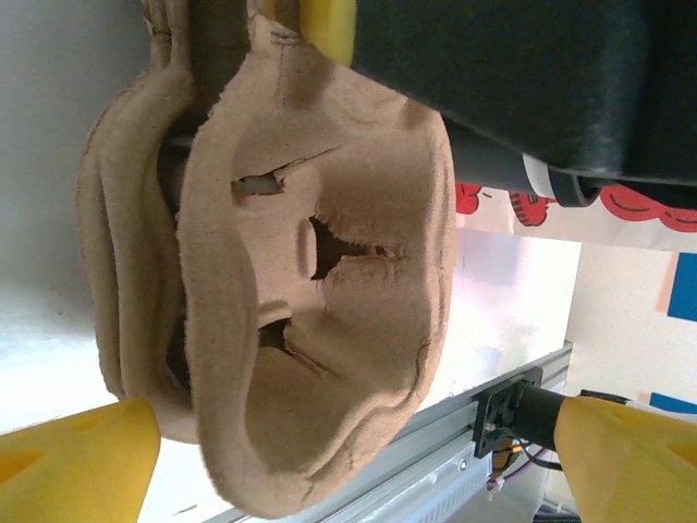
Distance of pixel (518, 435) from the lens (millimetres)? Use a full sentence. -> The photo places pixel (518, 435) at a depth of 479mm.
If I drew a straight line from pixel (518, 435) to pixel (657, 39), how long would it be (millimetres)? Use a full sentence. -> The segment joining pixel (518, 435) and pixel (657, 39) has a length of 514mm.
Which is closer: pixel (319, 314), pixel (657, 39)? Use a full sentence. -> Between pixel (319, 314) and pixel (657, 39), the one that comes first in depth is pixel (657, 39).
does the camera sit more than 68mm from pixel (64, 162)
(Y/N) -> Y.
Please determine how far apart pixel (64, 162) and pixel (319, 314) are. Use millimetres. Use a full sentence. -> The vector from pixel (64, 162) to pixel (319, 314) has a length of 88mm.
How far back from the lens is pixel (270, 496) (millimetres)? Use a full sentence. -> In camera coordinates, pixel (270, 496) has a depth of 88mm.
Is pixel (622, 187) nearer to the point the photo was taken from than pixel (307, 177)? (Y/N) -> N.
